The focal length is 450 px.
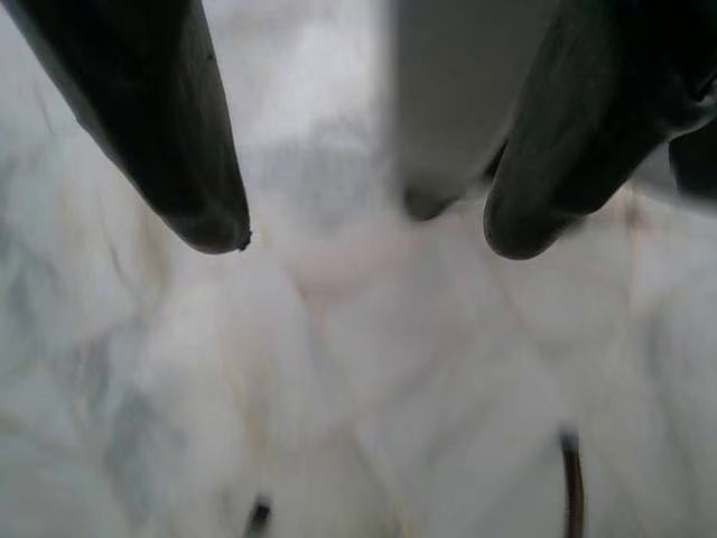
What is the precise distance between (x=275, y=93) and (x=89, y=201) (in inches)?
12.23

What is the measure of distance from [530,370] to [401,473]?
222 millimetres

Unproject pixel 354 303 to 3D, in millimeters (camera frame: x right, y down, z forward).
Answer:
(-8, 34, 606)

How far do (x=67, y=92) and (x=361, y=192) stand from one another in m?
0.539

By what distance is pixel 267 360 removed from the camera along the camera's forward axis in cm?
61.4

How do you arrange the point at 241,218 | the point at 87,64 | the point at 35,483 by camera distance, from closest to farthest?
the point at 87,64
the point at 241,218
the point at 35,483

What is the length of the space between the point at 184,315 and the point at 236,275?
0.095 m

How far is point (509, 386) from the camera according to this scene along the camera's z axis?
1.949ft

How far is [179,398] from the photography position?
0.623 m

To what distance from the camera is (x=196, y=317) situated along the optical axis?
622 millimetres

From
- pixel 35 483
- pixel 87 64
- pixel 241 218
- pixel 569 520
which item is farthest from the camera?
pixel 35 483

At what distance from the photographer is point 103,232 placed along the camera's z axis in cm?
63.5

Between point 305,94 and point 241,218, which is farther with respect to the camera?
point 305,94

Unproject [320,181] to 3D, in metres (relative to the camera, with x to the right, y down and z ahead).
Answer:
(-0.053, -0.132, 0.606)

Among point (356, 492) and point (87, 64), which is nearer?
point (87, 64)

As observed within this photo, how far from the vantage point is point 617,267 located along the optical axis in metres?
0.593

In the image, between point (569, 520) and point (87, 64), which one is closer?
point (87, 64)

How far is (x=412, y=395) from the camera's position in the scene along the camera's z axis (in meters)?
0.601

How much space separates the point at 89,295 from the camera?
0.634 metres

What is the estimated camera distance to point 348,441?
1.984ft

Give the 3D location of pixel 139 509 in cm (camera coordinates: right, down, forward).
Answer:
(-31.6, 33.1, 63.1)

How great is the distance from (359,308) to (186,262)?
25.1 cm

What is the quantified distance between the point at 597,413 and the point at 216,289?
0.540 m
